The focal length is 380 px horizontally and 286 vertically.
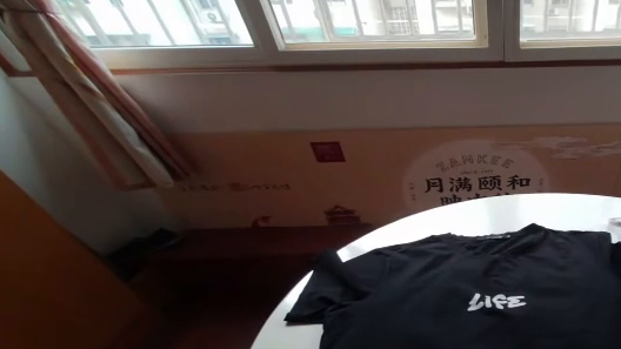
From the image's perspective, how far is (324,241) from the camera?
1876 millimetres

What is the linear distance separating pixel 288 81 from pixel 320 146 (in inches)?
11.58

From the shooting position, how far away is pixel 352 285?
0.548 m

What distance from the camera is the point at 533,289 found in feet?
1.374

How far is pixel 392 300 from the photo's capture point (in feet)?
1.597

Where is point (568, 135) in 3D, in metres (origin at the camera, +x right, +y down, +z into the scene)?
(0.876, -0.223, 1.191)

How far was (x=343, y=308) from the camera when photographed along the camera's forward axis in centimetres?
50.1

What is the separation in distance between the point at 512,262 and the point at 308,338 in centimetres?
29.7

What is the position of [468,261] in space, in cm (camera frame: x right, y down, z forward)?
(21.4, 17.0, 52.4)

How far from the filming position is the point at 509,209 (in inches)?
27.24

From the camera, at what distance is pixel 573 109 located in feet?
3.826

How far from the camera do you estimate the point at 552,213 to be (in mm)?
615

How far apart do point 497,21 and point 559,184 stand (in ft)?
2.550

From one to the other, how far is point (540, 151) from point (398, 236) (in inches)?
37.25

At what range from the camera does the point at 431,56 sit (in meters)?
1.278

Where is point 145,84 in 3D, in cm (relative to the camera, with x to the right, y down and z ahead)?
(-47.5, -37.2, 169.0)
